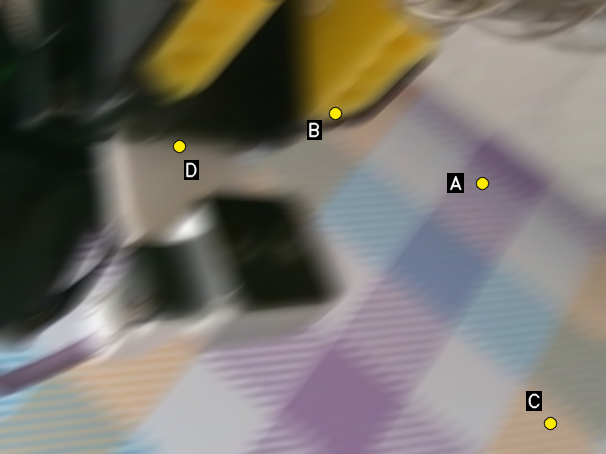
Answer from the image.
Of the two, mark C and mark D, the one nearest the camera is mark D.
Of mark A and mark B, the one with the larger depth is mark A.
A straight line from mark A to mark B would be 542 mm long.
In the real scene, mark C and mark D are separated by 547 mm, point to point.
